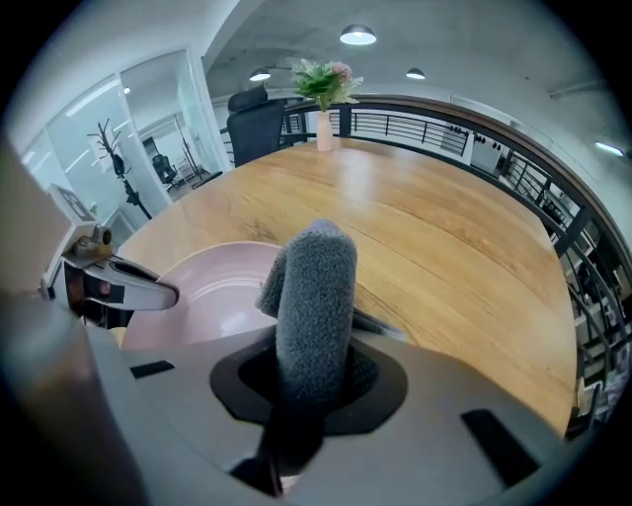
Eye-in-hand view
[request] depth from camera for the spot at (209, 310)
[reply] approx. 0.132 metres
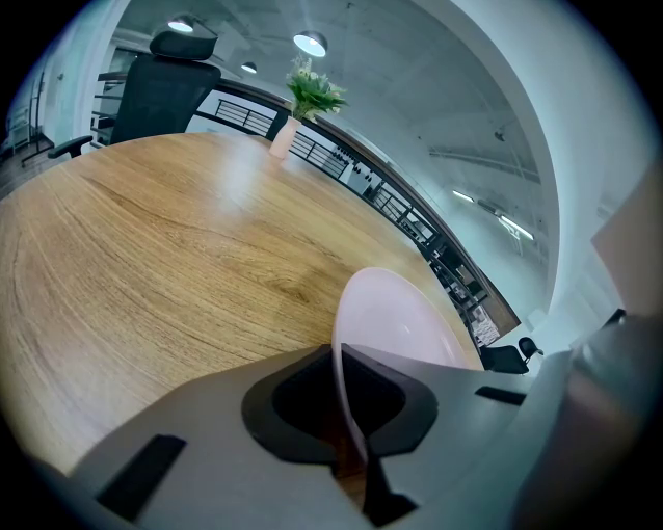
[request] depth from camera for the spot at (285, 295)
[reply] approx. 0.131 metres
